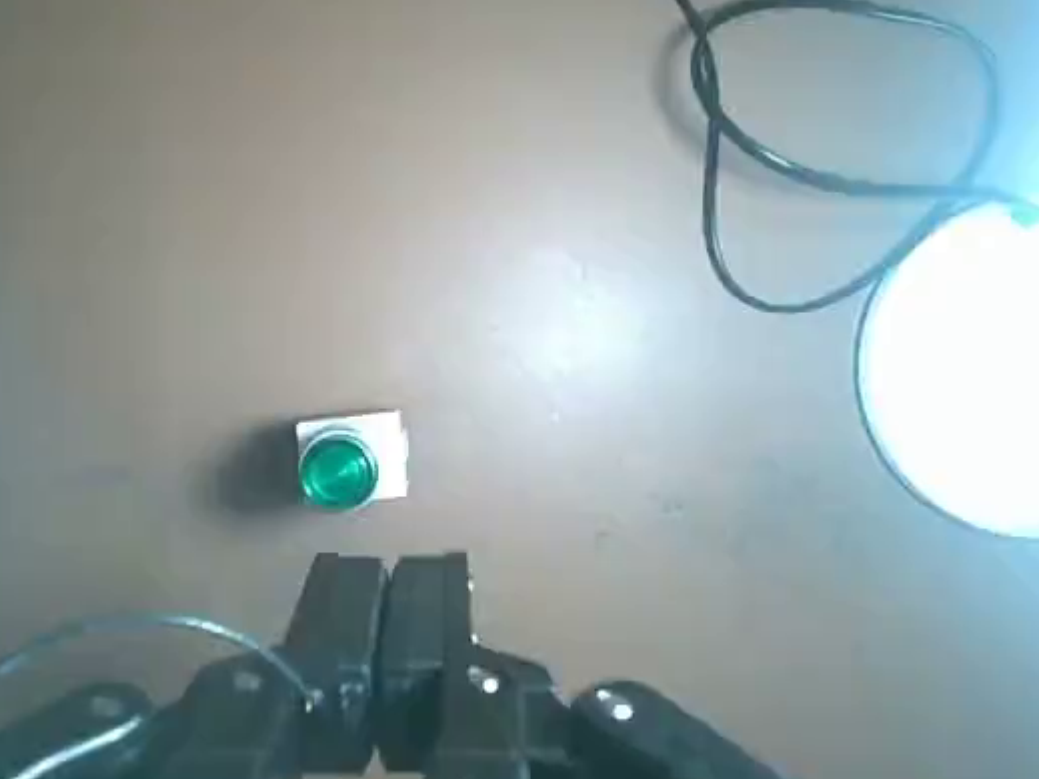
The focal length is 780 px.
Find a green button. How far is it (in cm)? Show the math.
Position in the image: (339, 465)
Edge pixels: (301, 471), (377, 471)
Apparent span = 377 - 301 = 76 px
Physical span ~ 2.4 cm
Distance = focal length * physical span / apparent span = 780 * 2.4 / 76 = 24.6 cm
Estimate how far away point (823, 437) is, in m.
0.321
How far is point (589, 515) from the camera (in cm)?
32.1
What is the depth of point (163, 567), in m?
0.321
